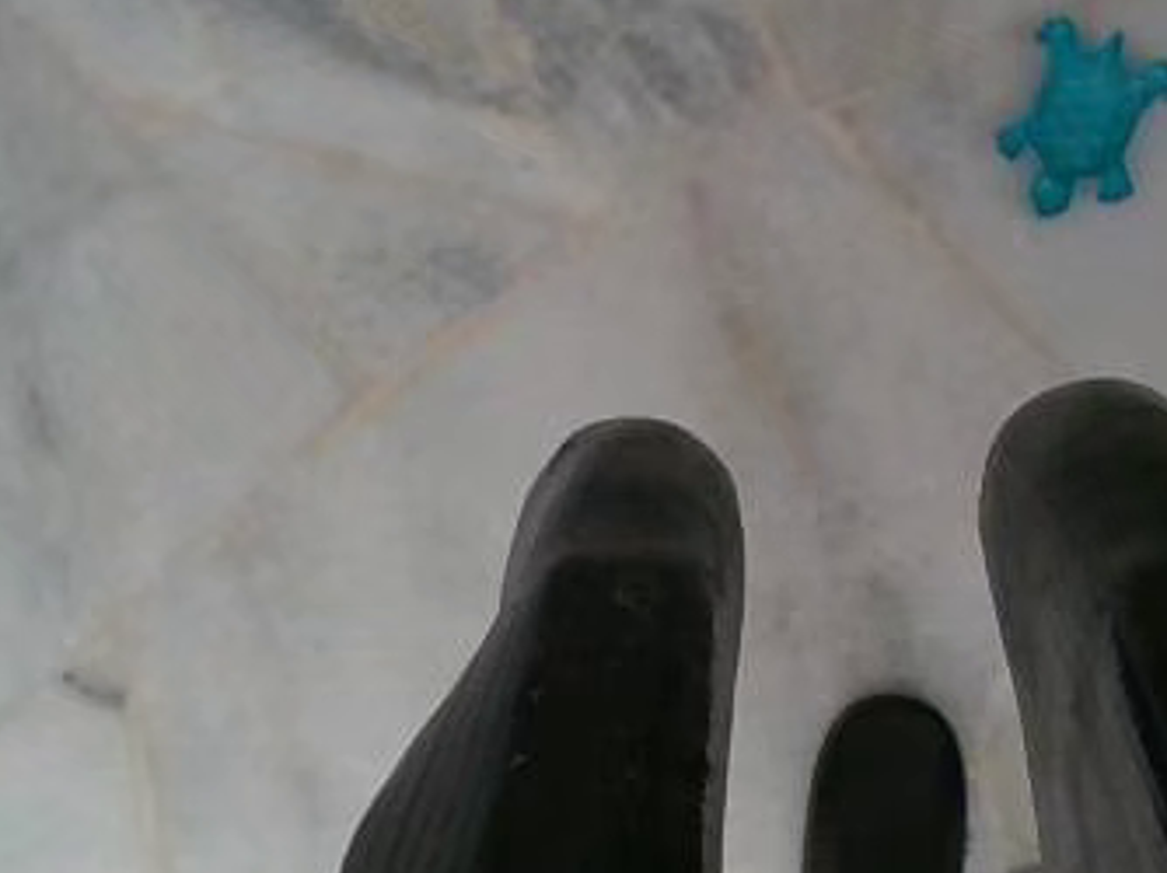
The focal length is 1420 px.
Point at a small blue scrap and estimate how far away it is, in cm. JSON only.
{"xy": [1091, 103], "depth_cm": 64.7}
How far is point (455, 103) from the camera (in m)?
0.671
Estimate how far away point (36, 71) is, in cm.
67.7
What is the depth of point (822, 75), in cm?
66.9
